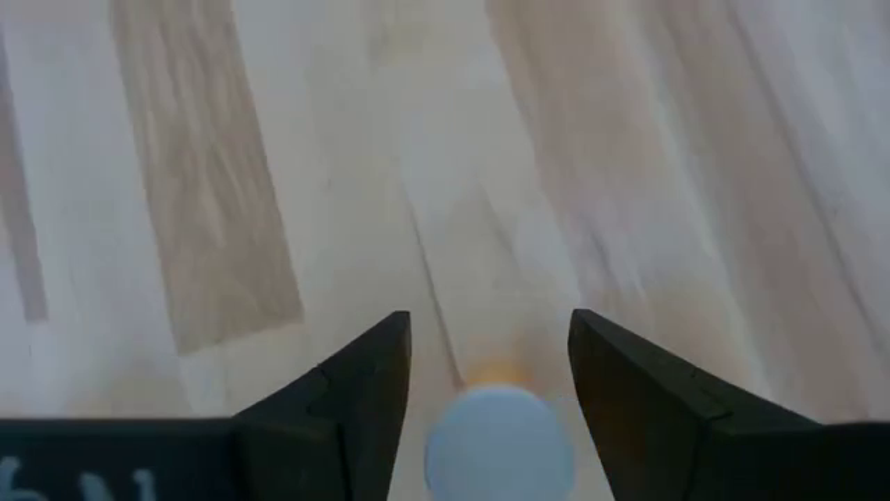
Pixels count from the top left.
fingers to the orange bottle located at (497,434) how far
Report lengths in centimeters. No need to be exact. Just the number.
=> 3
